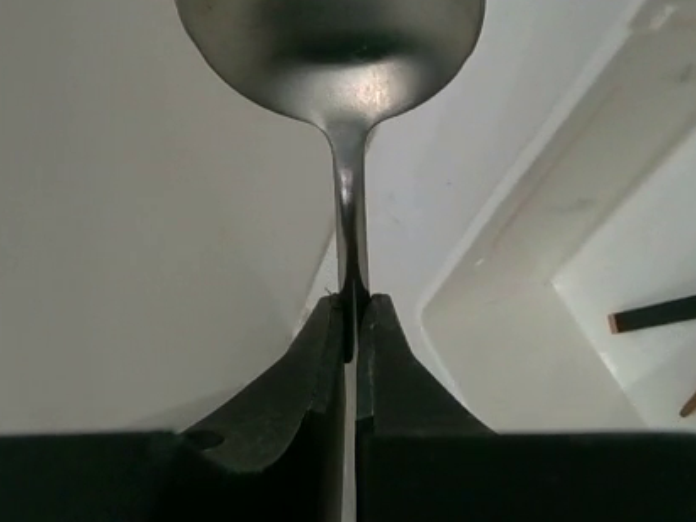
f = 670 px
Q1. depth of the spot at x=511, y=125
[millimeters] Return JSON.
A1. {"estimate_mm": 397}

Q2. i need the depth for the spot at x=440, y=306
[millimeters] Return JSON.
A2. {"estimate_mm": 354}

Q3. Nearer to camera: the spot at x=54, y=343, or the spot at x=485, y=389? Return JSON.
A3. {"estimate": "spot at x=485, y=389"}

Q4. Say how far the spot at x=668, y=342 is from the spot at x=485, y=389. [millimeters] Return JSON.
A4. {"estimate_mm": 94}

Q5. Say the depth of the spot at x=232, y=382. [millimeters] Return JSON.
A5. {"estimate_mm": 821}

